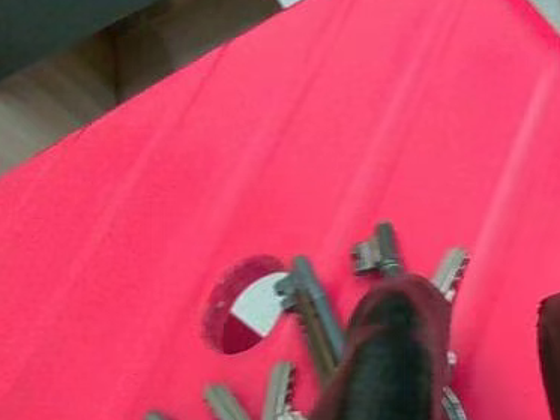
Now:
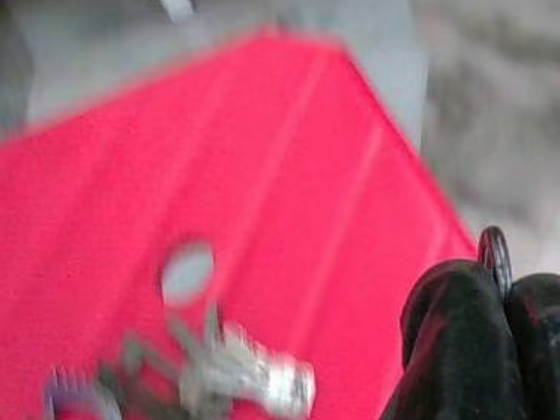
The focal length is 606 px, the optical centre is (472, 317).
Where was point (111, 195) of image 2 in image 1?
[159, 207]
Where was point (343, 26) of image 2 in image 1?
hidden
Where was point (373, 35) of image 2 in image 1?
hidden
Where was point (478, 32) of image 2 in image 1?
out of view
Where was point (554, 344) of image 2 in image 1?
on the gripper
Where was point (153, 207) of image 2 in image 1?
[209, 218]
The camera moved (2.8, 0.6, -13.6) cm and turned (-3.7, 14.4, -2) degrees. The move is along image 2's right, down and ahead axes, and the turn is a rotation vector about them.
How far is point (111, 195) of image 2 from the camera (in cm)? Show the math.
Match in image 1: (159, 207)
Lens distortion: small
Without the rotation = (159, 207) rotated by (3.7, -14.4, 2) degrees = (-70, 124)
Disparity in x = -70 - 111 = -181 px
Pixels from centre = -70 - 472 = -542 px
Depth = (focal length * move right - pixels from centre * move ahead) / disparity = (606 * 2.8 - (-542) * (-13.6)) / (-181) = (1696.8 - 7371.2) / (-181) = -5674.4 / (-181) = 31.4 cm
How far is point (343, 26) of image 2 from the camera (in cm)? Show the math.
Match in image 1: hidden, so can't triangulate
Depth by eye: about 94.2 cm
